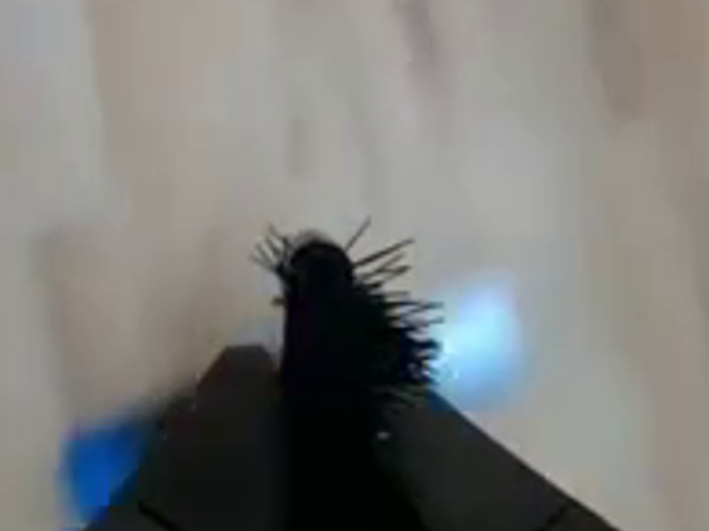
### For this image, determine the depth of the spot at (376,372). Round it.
roughly 0.10 metres

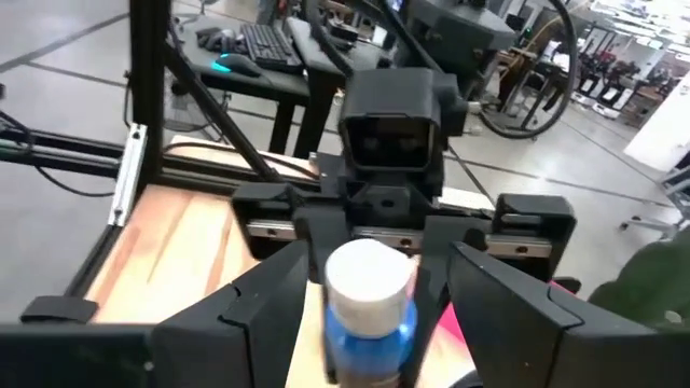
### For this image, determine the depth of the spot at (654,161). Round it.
roughly 4.59 metres

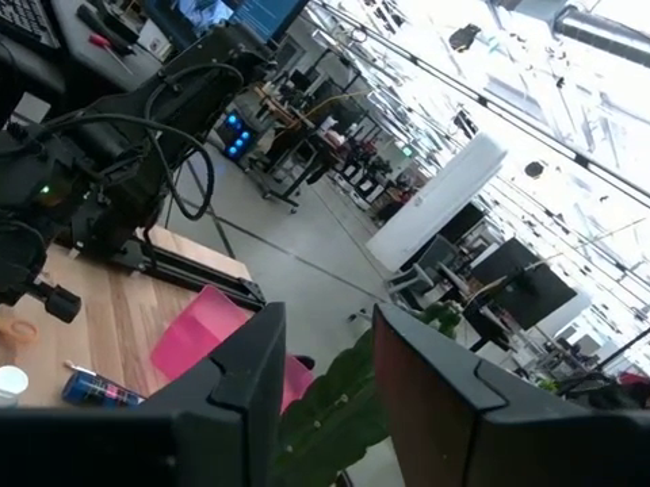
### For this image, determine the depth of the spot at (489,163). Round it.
roughly 4.92 metres

